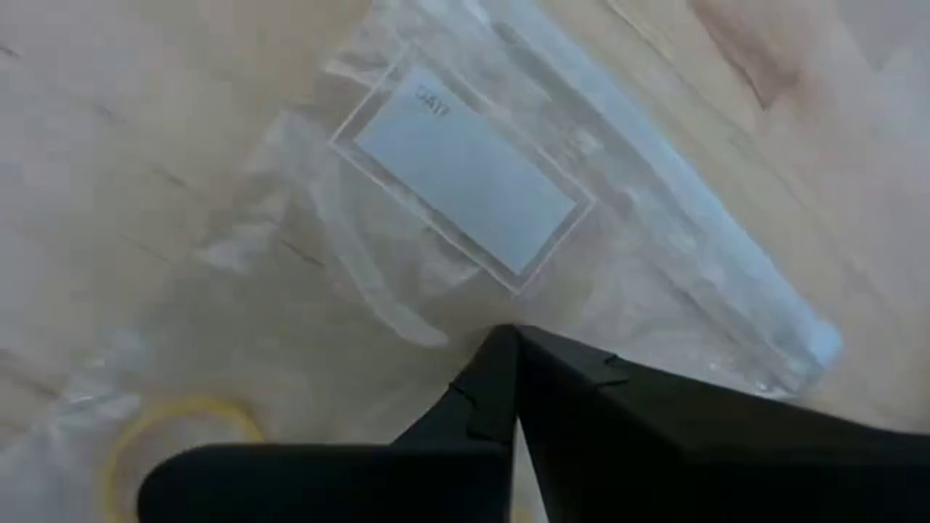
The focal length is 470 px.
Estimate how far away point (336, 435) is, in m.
0.097
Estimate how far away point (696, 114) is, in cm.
11.3
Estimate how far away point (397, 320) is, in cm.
9.7
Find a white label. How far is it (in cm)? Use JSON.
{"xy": [430, 140], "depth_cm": 9.3}
